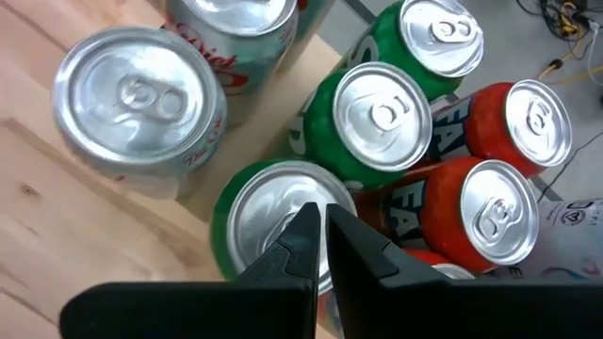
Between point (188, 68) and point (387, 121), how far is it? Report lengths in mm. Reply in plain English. The actual distance between point (387, 121) and point (188, 68) is close to 91 mm.
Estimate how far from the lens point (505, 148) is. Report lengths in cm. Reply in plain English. Point (505, 148) has a depth from the camera of 17.6 cm.
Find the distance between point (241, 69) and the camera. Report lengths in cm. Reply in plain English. Along the camera's viewing axis, point (241, 69) is 15.0 cm out.
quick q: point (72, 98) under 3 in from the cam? no
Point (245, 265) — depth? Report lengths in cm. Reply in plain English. Point (245, 265) is at a depth of 11.5 cm.
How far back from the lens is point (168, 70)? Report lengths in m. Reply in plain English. The camera is separated from point (168, 70) by 0.119 m.
